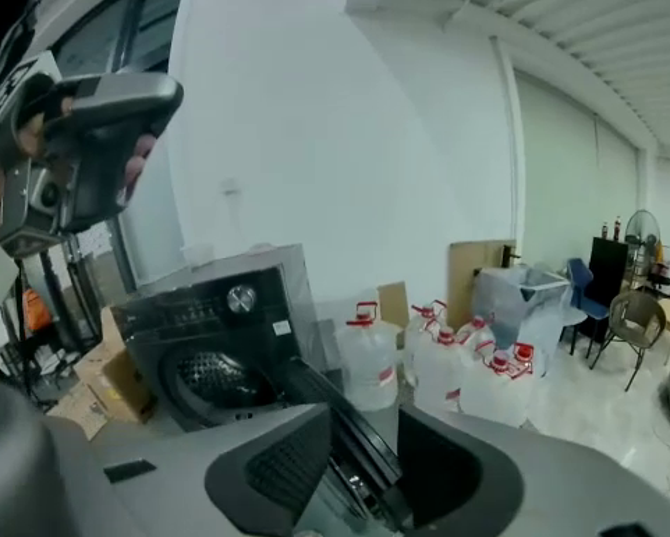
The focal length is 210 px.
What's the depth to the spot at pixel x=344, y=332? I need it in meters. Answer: approximately 0.882 m
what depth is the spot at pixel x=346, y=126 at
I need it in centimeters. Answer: approximately 109.0 cm
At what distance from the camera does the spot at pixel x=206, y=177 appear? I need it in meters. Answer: approximately 1.124 m
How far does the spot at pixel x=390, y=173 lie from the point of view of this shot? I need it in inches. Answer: approximately 45.5 in
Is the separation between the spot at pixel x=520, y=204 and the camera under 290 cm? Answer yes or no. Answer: yes
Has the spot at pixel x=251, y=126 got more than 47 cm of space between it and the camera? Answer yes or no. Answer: yes
